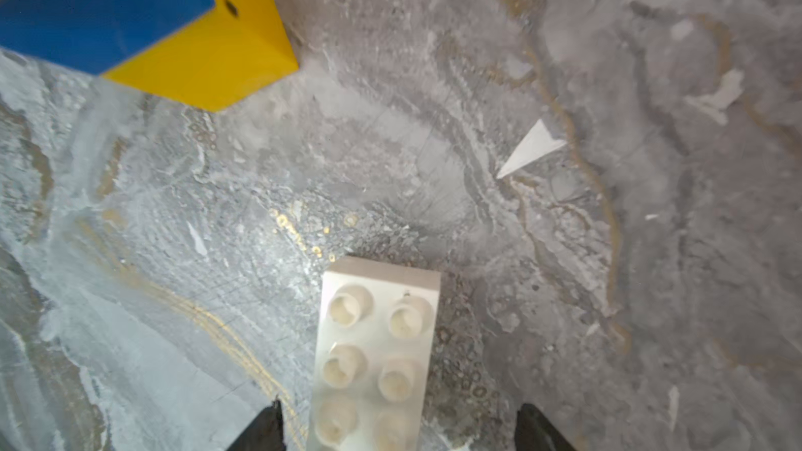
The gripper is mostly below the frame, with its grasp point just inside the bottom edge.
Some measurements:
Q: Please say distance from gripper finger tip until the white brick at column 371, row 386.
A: 0.6 inches.
